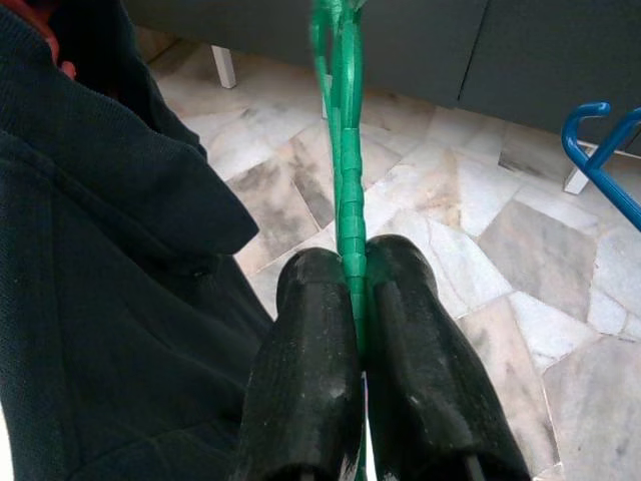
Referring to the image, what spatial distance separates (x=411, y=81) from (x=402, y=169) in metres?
0.27

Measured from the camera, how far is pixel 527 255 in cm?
99.5

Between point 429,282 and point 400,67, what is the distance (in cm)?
99.6

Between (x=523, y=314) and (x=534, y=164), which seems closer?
(x=523, y=314)

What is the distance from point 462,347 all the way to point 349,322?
18 mm

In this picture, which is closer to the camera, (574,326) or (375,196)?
(574,326)

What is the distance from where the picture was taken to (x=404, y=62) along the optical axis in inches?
37.29

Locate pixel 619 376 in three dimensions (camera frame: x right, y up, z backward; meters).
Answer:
(0.611, -0.285, -0.827)

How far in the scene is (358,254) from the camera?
0.287 ft

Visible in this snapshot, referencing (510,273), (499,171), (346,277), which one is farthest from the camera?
(499,171)

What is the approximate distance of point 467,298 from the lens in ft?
3.05

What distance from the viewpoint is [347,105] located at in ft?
0.32

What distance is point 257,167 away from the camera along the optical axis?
3.851ft

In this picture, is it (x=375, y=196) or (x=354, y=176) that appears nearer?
(x=354, y=176)

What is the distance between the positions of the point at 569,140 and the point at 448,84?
30.27 inches

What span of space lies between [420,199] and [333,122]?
103.0 cm

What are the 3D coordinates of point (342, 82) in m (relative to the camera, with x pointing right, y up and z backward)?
(0.004, 0.039, -0.100)

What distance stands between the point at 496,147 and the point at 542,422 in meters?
0.78

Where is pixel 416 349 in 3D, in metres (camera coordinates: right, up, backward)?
(0.014, -0.016, -0.060)

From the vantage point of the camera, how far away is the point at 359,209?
9.6cm

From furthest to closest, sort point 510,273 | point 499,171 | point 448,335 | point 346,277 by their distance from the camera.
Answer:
point 499,171
point 510,273
point 346,277
point 448,335

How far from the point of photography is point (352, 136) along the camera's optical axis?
0.319 feet

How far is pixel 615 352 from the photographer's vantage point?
0.86 metres
